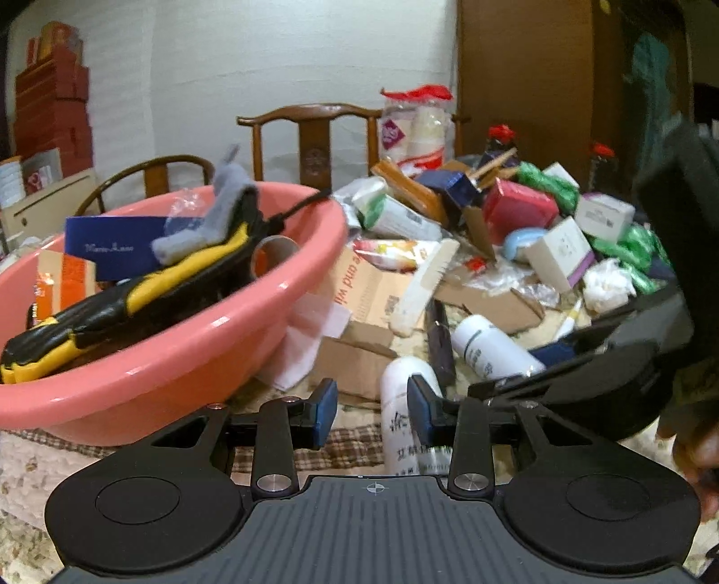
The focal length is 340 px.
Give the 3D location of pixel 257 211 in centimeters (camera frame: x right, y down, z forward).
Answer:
(-9.0, -7.2, 24.5)

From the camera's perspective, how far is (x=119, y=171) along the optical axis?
111.8cm

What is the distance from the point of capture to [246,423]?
90 mm

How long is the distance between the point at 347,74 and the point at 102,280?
1.382 m

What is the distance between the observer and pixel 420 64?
127.2 centimetres

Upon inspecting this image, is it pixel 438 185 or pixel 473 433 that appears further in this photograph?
pixel 438 185

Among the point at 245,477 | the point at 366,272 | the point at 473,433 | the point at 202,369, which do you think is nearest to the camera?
the point at 473,433

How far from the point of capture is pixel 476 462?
0.067m

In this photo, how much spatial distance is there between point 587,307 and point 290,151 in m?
1.324

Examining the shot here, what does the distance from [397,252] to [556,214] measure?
22.3cm

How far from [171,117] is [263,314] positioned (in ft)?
4.938

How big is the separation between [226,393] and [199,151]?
141.6cm

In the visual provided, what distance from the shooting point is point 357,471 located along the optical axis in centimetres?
17.3

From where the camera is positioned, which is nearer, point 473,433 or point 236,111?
point 473,433

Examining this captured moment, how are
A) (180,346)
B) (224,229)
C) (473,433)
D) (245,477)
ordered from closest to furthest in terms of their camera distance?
(473,433) < (180,346) < (245,477) < (224,229)

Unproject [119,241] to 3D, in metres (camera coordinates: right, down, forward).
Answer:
(-0.228, -0.056, 0.235)

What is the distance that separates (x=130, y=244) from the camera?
9.58 inches

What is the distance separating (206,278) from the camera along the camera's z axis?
6.89 inches

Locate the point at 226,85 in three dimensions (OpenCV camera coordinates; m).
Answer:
(-0.614, -0.912, 1.088)

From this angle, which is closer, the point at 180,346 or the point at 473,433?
the point at 473,433

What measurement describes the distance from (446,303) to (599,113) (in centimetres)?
98.4

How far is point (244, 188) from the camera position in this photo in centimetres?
24.8

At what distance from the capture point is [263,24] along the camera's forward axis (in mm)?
978
